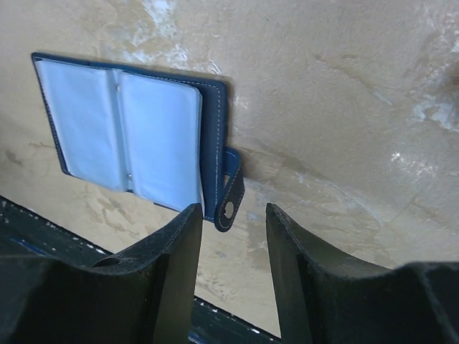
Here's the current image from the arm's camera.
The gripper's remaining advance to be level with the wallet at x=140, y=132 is 6.4 cm.
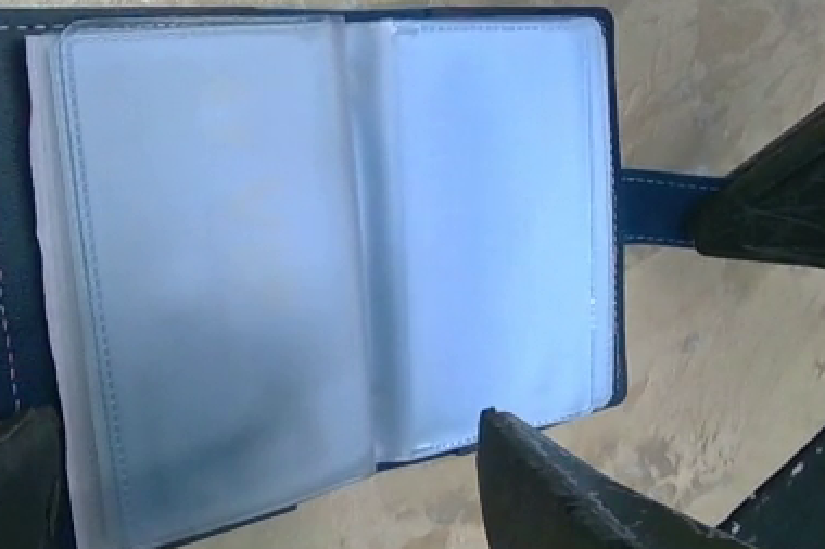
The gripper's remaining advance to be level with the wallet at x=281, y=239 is 3.8 cm.
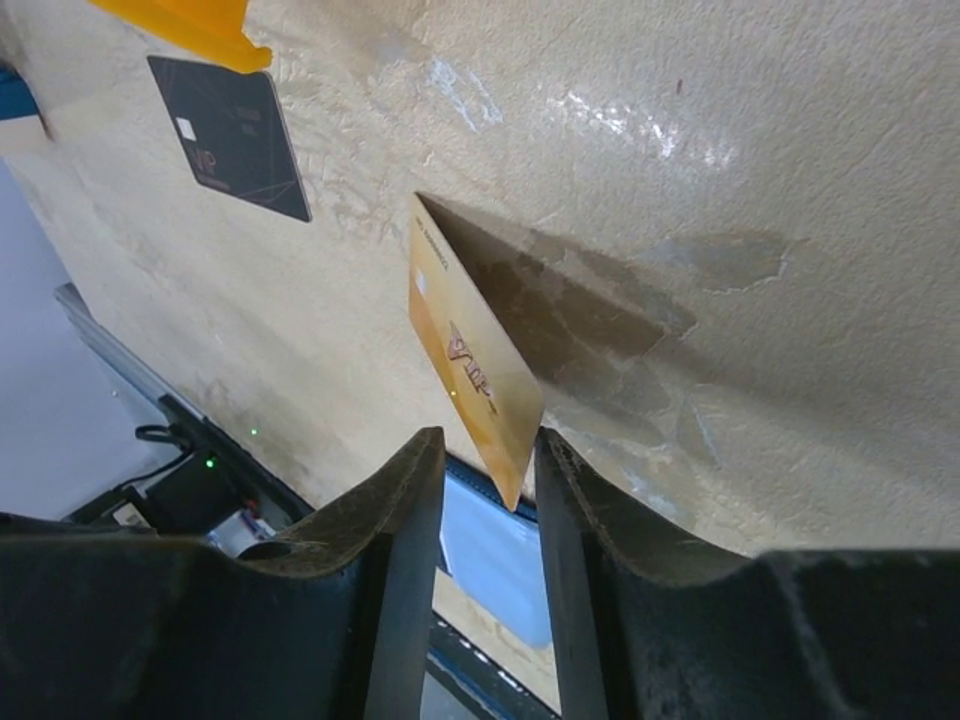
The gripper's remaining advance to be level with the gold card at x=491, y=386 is 1.6 cm.
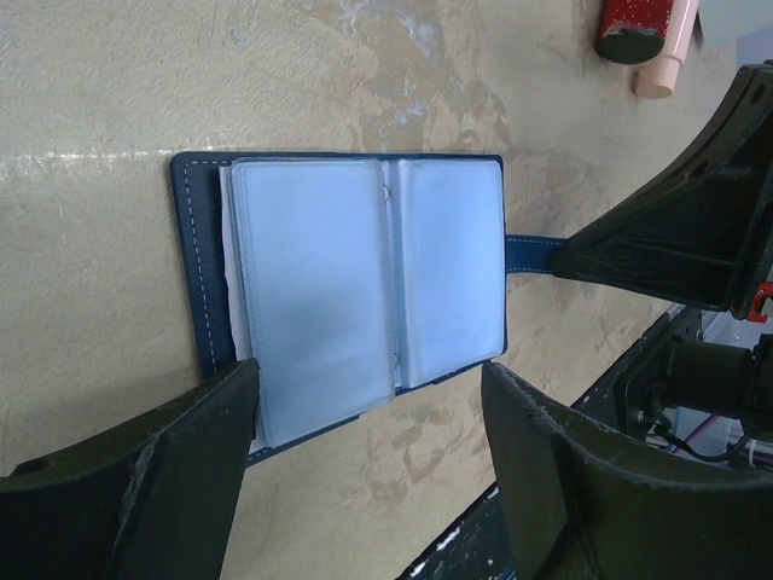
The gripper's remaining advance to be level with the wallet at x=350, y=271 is 4.2 cm.
